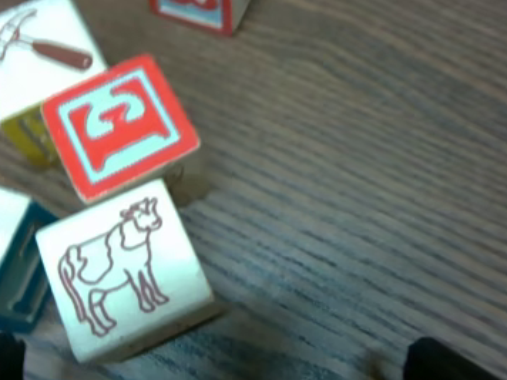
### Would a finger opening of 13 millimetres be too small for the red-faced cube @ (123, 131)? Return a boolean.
True

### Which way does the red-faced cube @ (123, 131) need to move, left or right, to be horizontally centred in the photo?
Right

